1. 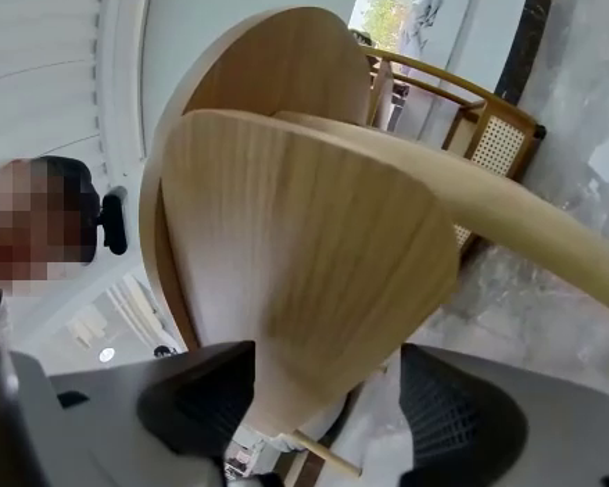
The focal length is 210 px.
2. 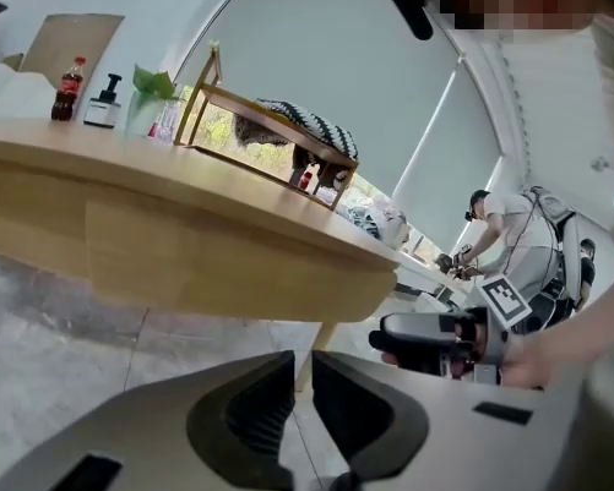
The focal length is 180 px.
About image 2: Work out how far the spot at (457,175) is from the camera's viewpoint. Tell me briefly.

The spot at (457,175) sits about 170 cm away.

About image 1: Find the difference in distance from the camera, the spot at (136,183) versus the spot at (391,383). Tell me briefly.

Just about 108 cm.

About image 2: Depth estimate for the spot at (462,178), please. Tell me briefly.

Depth: 174 cm.

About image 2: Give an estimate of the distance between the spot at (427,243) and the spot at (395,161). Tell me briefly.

Around 123 cm.

